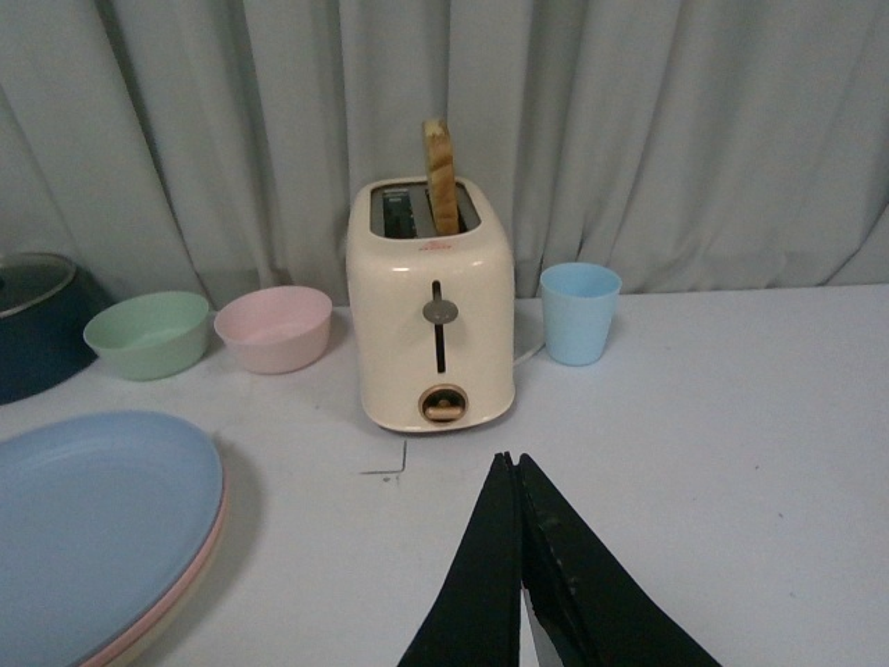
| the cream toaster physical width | 12.4cm |
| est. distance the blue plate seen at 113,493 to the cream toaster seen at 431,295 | 28.8cm |
